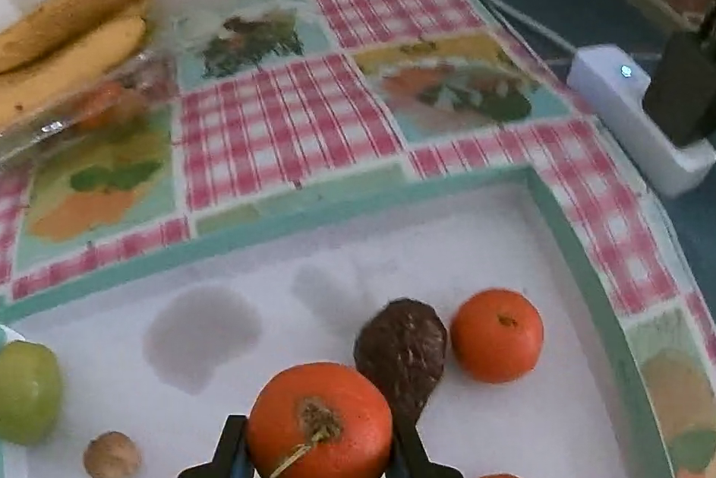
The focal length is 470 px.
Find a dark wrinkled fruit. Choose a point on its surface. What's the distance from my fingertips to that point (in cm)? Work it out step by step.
Where the fingertips would meet: at (318, 438), depth: about 12.9 cm
Dark wrinkled fruit: at (402, 344), depth: about 17.1 cm
Ahead = object depth - fingertip depth = 17.1 - 12.9 = 4.2 cm
Right of the fingertips: about 3.2 cm
Down from the fingertips: about -2.4 cm
Straight-line distance = sqrt(ahead^2 + right^2 + down^2) = sqrt(4.2^2 + 3.2^2 + (-2.4)^2) = 5.8 cm
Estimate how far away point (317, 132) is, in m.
0.255
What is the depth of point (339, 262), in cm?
22.3
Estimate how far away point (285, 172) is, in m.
0.246
